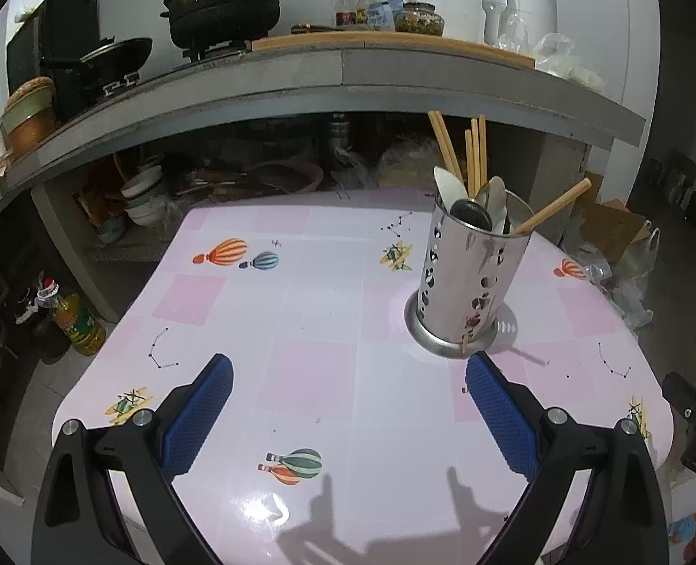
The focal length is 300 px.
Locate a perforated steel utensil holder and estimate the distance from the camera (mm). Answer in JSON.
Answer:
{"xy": [470, 277], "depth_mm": 241}

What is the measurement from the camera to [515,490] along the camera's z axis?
189 mm

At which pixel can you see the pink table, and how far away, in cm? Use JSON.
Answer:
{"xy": [300, 316], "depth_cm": 35.9}

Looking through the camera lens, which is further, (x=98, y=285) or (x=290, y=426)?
(x=98, y=285)

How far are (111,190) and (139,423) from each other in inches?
45.49

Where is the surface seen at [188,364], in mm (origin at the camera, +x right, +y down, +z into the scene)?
(-189, 98, 303)

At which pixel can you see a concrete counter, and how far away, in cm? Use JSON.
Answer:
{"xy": [339, 74], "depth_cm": 33.7}

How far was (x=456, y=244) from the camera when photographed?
231 millimetres

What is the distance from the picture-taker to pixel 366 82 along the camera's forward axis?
1.130 feet

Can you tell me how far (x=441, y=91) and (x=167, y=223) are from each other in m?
0.709

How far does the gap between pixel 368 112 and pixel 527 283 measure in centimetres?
67.2

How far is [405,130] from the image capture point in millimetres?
738

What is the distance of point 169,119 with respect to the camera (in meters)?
0.391

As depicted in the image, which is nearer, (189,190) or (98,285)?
(189,190)

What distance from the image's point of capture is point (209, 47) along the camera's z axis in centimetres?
45.4

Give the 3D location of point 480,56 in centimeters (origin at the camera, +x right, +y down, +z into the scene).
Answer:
(19.1, -32.4, 29.8)

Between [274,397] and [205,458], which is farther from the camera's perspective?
[274,397]

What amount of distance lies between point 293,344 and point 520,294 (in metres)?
0.318

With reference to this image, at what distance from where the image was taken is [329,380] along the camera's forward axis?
0.969ft

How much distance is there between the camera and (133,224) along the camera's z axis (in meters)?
0.742

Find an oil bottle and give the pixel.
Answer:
[73,320]
